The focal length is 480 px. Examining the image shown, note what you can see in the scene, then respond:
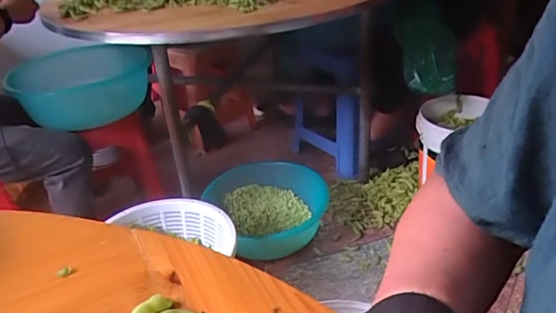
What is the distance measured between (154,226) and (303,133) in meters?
0.92

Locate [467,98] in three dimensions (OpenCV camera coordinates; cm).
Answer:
(73.1, -22.3, 184.1)

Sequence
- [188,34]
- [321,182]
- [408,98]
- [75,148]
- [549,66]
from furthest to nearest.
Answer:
[408,98]
[321,182]
[75,148]
[188,34]
[549,66]

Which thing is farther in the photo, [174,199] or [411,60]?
[411,60]

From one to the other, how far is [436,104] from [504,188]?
5.308 feet

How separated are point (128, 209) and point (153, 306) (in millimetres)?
1072

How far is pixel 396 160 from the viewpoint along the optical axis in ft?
6.72

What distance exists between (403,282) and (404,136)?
70.99 inches

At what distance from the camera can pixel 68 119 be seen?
1395 mm

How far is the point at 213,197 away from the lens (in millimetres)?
1605

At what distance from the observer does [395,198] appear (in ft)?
5.81

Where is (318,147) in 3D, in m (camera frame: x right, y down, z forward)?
(0.174, -0.041, 2.075)

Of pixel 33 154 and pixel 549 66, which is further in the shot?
pixel 33 154

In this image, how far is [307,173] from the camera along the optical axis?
5.627 ft

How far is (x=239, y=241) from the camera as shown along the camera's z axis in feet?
4.40

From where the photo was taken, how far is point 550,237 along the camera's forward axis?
25.3 centimetres

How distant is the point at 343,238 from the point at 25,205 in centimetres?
112.9

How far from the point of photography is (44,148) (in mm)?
1243

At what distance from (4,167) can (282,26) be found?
78.4 centimetres

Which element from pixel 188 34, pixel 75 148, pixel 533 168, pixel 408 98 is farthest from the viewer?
pixel 408 98

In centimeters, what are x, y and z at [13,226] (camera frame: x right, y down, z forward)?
(-25.6, 6.8, 46.2)

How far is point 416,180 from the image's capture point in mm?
1836

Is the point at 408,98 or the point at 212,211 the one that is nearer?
the point at 212,211
